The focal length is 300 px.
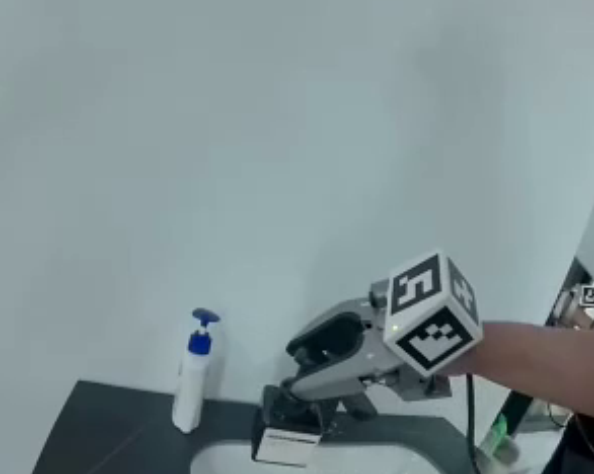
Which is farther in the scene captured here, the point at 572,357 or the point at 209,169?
the point at 209,169

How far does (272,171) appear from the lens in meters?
0.479

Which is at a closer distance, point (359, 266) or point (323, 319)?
point (323, 319)

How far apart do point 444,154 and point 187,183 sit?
43.6 centimetres

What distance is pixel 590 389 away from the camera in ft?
0.594

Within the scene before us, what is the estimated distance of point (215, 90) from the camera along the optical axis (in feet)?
1.470

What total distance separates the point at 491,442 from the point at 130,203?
1393 mm

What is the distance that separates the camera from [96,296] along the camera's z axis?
429 mm

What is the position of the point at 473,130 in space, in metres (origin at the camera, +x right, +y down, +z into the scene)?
(0.328, -0.229, 0.554)

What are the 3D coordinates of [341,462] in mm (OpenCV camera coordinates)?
(61, 380, 423)

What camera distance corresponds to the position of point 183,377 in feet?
1.244

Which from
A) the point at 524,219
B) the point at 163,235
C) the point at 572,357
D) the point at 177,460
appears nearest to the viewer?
the point at 572,357

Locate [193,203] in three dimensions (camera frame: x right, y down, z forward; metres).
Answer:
(-0.146, -0.050, 0.456)

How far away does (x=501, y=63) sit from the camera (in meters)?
0.554

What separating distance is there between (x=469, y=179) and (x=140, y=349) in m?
0.659

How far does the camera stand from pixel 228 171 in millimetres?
464

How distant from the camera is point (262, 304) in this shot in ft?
1.620

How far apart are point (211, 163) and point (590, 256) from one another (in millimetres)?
1549

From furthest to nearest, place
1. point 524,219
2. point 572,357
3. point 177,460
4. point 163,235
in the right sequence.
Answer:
point 524,219, point 163,235, point 177,460, point 572,357

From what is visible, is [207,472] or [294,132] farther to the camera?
[294,132]

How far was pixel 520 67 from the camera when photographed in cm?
56.6

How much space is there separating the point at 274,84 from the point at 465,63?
1.195 ft

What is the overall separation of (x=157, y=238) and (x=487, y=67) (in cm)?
66.8
